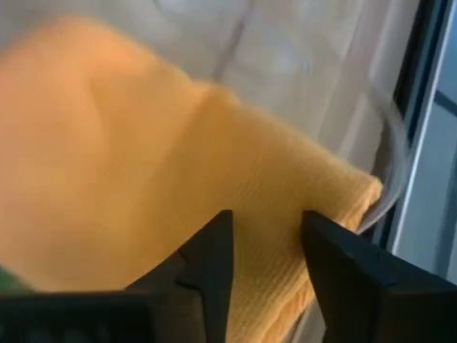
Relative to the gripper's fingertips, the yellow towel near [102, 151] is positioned 0.069 metres left, 0.019 metres up and 0.026 metres forward.
